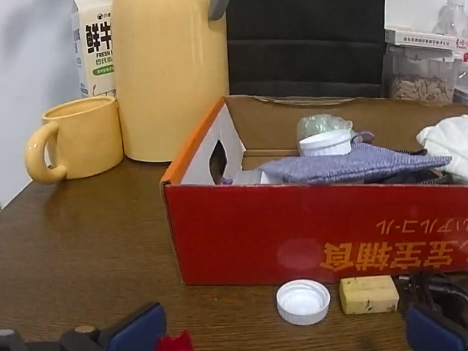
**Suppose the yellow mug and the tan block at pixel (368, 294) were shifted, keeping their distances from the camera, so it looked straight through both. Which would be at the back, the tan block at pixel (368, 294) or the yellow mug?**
the yellow mug

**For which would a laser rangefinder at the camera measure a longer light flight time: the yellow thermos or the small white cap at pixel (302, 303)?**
the yellow thermos

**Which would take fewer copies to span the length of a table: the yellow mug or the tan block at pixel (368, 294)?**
the yellow mug

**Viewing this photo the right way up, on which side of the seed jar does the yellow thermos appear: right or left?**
left

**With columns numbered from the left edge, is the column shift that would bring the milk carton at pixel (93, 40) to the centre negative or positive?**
positive

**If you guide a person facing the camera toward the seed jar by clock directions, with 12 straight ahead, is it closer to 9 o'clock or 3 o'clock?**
9 o'clock

